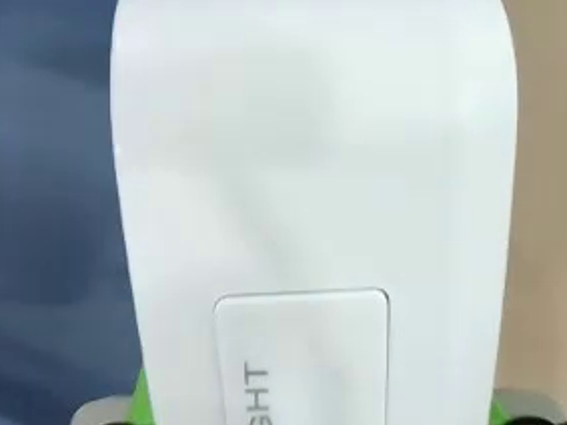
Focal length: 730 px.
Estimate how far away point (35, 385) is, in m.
0.287
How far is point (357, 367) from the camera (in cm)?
9.1
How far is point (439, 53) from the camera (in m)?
0.081
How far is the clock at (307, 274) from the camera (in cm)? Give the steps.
Actual span ≈ 4.7 cm
Edges: (132, 288), (505, 259)
Apparent span = sqrt((505 - 132)^2 + (288 - 259)^2) = 374 px
Distance from the camera = focal length * actual span / apparent span = 730 * 4.7 / 374 = 9.2 cm
